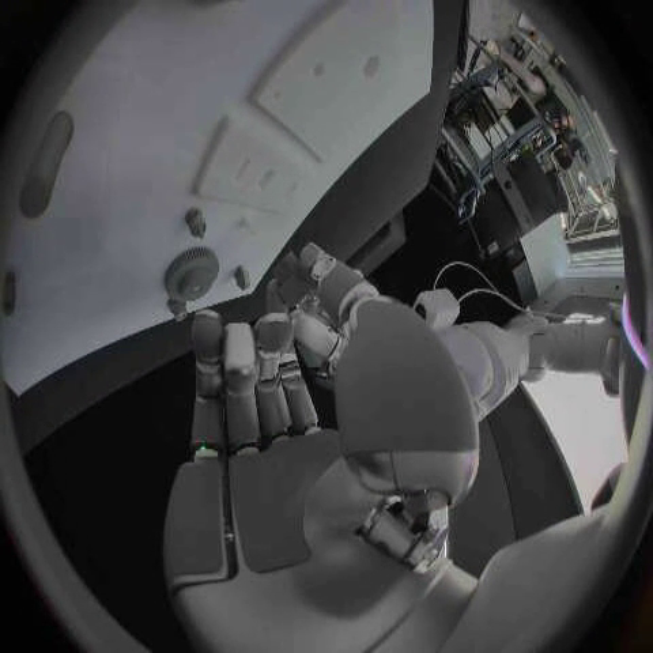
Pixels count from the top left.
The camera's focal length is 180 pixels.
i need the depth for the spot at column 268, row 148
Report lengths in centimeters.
11.3 cm
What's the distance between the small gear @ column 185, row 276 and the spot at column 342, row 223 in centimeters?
31.8 cm
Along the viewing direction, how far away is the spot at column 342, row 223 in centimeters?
37.3 cm
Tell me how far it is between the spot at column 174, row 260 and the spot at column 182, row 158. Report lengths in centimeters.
8.4 cm
